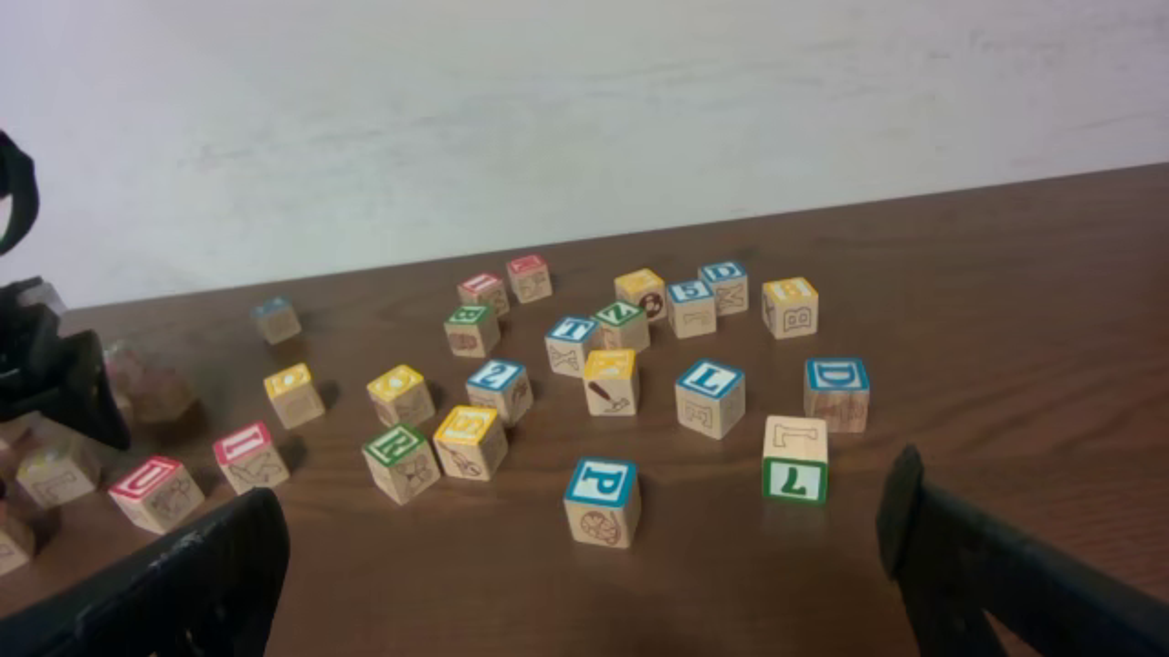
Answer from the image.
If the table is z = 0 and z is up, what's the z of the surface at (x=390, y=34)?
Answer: 22.0 centimeters
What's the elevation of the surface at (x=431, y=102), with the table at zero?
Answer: 15.7 centimeters
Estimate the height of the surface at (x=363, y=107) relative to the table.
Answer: 16.3 centimeters
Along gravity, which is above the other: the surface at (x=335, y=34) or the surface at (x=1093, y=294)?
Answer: the surface at (x=335, y=34)
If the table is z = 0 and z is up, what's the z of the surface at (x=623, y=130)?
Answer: 10.5 centimeters
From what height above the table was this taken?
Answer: 24.6 centimeters
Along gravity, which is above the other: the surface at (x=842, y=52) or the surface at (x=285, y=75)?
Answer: the surface at (x=285, y=75)
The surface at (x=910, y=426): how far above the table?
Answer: 0.0 centimeters
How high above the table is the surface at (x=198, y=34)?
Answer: 24.7 centimeters
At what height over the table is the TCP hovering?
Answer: 16.8 centimeters
